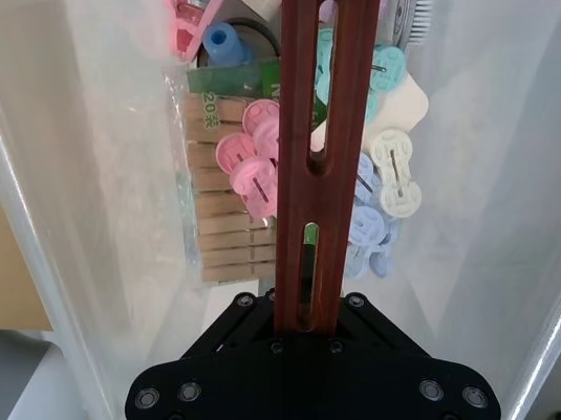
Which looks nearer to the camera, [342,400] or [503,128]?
[342,400]

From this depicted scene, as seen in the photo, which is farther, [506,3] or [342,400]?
[506,3]

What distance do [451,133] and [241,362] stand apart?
0.23 metres

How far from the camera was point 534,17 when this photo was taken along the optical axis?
0.775 feet

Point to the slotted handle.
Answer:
(317,113)

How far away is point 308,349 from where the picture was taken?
0.406 ft

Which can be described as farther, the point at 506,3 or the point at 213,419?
the point at 506,3

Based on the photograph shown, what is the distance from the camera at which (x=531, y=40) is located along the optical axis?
0.805 feet

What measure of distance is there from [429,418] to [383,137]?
19.0 cm

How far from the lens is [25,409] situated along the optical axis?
48.1 cm

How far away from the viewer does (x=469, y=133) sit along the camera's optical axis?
28.7cm

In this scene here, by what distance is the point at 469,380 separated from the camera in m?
0.12

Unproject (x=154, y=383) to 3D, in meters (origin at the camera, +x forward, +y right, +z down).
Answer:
(0.113, -0.035, 0.048)

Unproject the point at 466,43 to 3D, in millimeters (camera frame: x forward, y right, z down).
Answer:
(246, 110, -99)

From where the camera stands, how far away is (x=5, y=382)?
0.47 meters

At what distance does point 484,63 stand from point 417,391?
0.22 metres

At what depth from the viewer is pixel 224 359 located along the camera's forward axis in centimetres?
12.0

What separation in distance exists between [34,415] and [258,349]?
524mm
